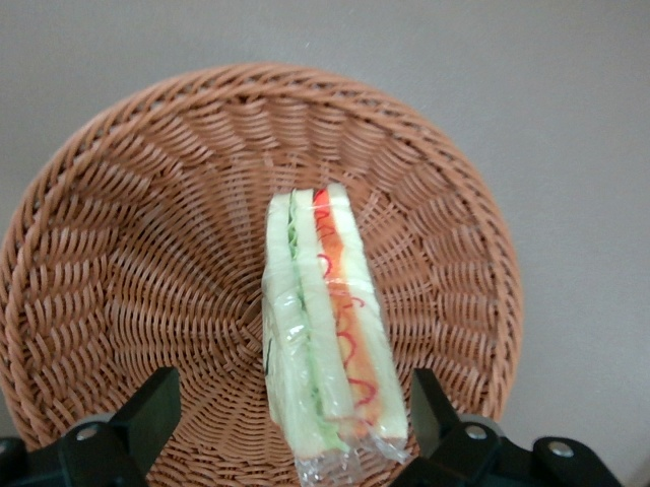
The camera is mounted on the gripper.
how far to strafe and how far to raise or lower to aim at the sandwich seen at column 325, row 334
Right 0.011 m, up 0.013 m

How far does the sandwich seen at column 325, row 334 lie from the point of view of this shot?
0.174 m

